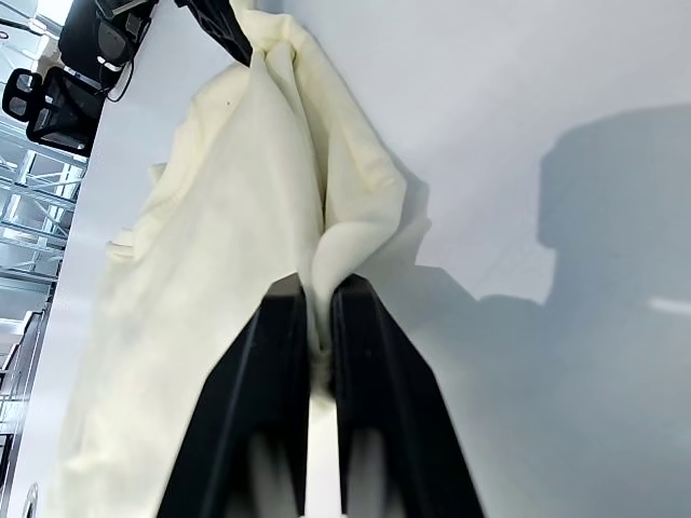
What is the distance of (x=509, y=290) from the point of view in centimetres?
8.4

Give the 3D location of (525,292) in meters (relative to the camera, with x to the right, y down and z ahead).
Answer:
(0.045, 0.005, 0.081)

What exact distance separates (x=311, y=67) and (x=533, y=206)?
0.436 feet

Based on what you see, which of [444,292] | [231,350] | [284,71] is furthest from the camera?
[284,71]

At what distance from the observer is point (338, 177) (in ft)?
0.396

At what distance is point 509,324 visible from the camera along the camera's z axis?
82 millimetres

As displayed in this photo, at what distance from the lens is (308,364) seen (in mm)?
72

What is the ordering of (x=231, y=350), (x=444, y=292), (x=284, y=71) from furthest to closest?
(x=284, y=71) → (x=444, y=292) → (x=231, y=350)

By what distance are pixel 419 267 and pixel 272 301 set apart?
1.89 inches

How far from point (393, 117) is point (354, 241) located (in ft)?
0.179

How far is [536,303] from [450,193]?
40 mm

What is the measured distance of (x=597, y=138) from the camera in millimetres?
77

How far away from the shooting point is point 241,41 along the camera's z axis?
0.659 ft

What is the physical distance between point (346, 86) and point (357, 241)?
0.088 metres

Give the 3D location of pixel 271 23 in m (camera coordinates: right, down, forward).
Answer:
(-0.041, -0.142, 0.186)

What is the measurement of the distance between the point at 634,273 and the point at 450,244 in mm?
41

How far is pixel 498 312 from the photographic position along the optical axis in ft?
0.277

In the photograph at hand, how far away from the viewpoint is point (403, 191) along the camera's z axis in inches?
4.22

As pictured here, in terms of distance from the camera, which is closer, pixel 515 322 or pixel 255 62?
pixel 515 322

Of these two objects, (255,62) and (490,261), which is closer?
(490,261)

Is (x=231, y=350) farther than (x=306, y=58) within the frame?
No

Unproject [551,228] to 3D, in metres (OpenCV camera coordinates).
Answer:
(0.051, -0.011, 0.080)

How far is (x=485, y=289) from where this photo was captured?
87mm
